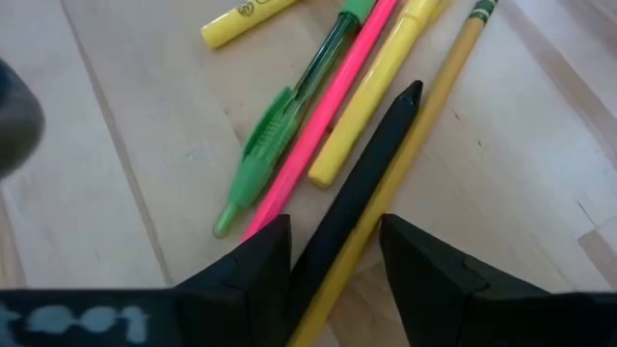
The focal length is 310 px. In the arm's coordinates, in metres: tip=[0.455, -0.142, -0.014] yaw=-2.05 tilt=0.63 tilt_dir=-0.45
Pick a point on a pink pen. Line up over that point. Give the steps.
Pink pen: at (323, 121)
Where the gripper would land: (339, 231)
Error right in the image ~ -0.005 m
Error up in the image ~ 0.033 m
Image right, in the arm's axes = (cos(yaw), sin(yaw)) = (cos(-2.05), sin(-2.05)) = (-0.461, -0.887)
Image up, in the arm's axes = (-sin(yaw), cos(yaw)) = (0.887, -0.461)
Move = error right * image right + error up * image up = -0.005 * (-0.461, -0.887) + 0.033 * (0.887, -0.461) = (0.032, -0.011) m
New position = tip + move = (0.455, -0.142) + (0.032, -0.011) = (0.487, -0.153) m
Length of the move = sqrt(0.032**2 + (-0.011)**2) = 0.034 m
Lined up before moving (within 0.02 m)? 0.034 >= 0.02, so no
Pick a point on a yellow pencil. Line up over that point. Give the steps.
Yellow pencil: at (423, 125)
Where the gripper would land: (339, 231)
Error right in the image ~ 0.027 m
Error up in the image ~ 0.032 m
Image right, in the arm's axes = (cos(yaw), sin(yaw)) = (cos(-2.05), sin(-2.05)) = (-0.461, -0.887)
Image up, in the arm's axes = (-sin(yaw), cos(yaw)) = (0.887, -0.461)
Move = error right * image right + error up * image up = 0.027 * (-0.461, -0.887) + 0.032 * (0.887, -0.461) = (0.016, -0.039) m
New position = tip + move = (0.455, -0.142) + (0.016, -0.039) = (0.471, -0.181) m
Length of the move = sqrt(0.016**2 + (-0.039)**2) = 0.042 m
Lined up before moving (within 0.02 m)? 0.042 >= 0.02, so no
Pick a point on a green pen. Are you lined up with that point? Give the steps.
Green pen: at (280, 130)
Where the gripper would land: (339, 231)
Error right in the image ~ -0.019 m
Error up in the image ~ 0.031 m
Image right, in the arm's axes = (cos(yaw), sin(yaw)) = (cos(-2.05), sin(-2.05)) = (-0.461, -0.887)
Image up, in the arm's axes = (-sin(yaw), cos(yaw)) = (0.887, -0.461)
Move = error right * image right + error up * image up = -0.019 * (-0.461, -0.887) + 0.031 * (0.887, -0.461) = (0.036, 0.003) m
New position = tip + move = (0.455, -0.142) + (0.036, 0.003) = (0.491, -0.139) m
Length of the move = sqrt(0.036**2 + 0.003**2) = 0.036 m
Lined up (within 0.02 m)? 0.036 >= 0.02, so no
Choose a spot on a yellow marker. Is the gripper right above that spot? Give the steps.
Yellow marker: at (371, 101)
Where the gripper would land: (339, 231)
Error right in the image ~ 0.011 m
Error up in the image ~ 0.040 m
Image right, in the arm's axes = (cos(yaw), sin(yaw)) = (cos(-2.05), sin(-2.05)) = (-0.461, -0.887)
Image up, in the arm's axes = (-sin(yaw), cos(yaw)) = (0.887, -0.461)
Move = error right * image right + error up * image up = 0.011 * (-0.461, -0.887) + 0.040 * (0.887, -0.461) = (0.030, -0.028) m
New position = tip + move = (0.455, -0.142) + (0.030, -0.028) = (0.485, -0.170) m
Length of the move = sqrt(0.030**2 + (-0.028)**2) = 0.041 m
Lined up (within 0.02 m)? 0.041 >= 0.02, so no
